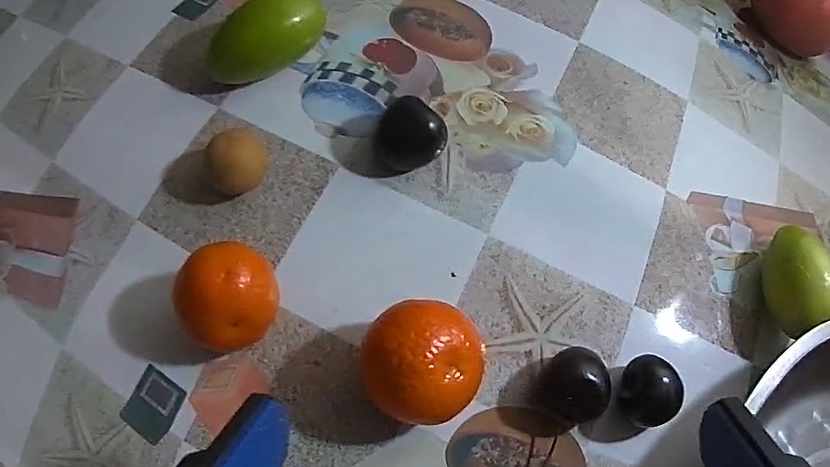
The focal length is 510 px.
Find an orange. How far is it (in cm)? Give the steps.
Position in the image: (423, 353)
Endpoints: (360, 362), (484, 362)
Span in pixels = 484 - 360 = 124 px
True span ≈ 3.8 cm
Distance = focal length · true span / span in pixels = 510 · 3.8 / 124 = 15.6 cm
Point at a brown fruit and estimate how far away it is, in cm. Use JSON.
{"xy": [799, 2], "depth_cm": 26.6}
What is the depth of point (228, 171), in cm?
17.0
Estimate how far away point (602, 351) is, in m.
0.195
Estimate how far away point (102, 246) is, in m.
0.165
